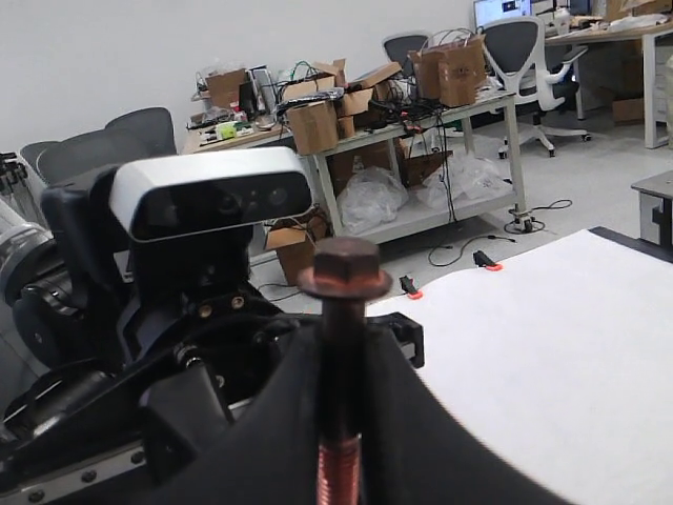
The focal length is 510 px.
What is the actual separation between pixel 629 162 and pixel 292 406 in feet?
11.503

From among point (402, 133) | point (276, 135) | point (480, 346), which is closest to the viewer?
point (480, 346)

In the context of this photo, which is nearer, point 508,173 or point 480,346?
point 480,346

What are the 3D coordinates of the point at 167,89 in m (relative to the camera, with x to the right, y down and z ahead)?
(-1.163, -0.928, 3.439)

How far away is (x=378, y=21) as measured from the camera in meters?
3.629

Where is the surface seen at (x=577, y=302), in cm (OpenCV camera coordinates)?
(28.9, 9.0, 63.4)

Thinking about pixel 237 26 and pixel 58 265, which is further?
pixel 237 26

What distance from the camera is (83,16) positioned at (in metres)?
3.207

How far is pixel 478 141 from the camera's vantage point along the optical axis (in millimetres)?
3867

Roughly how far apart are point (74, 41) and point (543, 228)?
9.808 feet

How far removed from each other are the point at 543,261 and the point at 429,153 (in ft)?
7.163

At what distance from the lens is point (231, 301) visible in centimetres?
21.3

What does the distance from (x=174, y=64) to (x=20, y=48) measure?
0.897 m

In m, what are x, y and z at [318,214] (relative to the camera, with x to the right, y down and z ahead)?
(-0.121, -0.076, 2.549)

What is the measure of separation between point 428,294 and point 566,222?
6.821 ft

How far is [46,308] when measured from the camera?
0.277 metres

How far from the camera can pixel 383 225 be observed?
101.32 inches

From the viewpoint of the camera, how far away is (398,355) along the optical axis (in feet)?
0.356

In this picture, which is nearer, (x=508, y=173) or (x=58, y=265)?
(x=58, y=265)

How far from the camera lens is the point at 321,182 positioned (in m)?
2.379

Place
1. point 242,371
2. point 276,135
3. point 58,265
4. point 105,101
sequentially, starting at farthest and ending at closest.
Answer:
point 105,101
point 276,135
point 58,265
point 242,371

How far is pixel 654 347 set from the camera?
1.735 feet

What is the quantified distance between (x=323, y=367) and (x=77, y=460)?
0.386 feet
